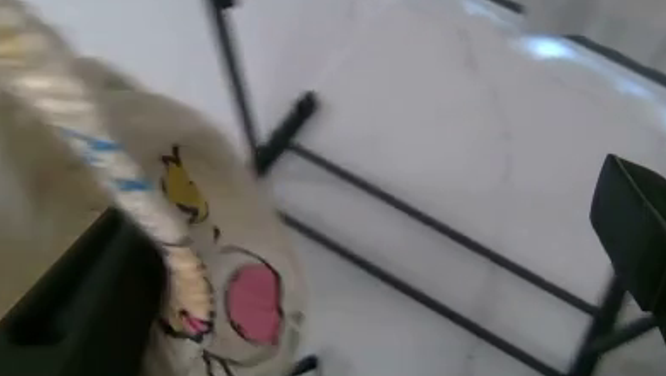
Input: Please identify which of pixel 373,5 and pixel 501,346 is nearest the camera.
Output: The nearer to the camera, of pixel 373,5 and pixel 501,346, is pixel 501,346.
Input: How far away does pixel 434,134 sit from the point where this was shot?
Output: The scene depth at pixel 434,134 is 1.20 m.
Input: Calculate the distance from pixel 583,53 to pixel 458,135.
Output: The segment joining pixel 583,53 and pixel 458,135 has a length of 0.38 m.
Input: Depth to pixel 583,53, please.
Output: Seen from the camera, pixel 583,53 lies at a depth of 1.27 m.
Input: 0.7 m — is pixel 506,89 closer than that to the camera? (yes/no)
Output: no
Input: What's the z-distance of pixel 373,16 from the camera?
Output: The z-distance from the camera to pixel 373,16 is 1.35 m.
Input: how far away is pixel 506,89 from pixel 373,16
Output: The real-world distance between pixel 373,16 and pixel 506,89 is approximately 0.37 m.
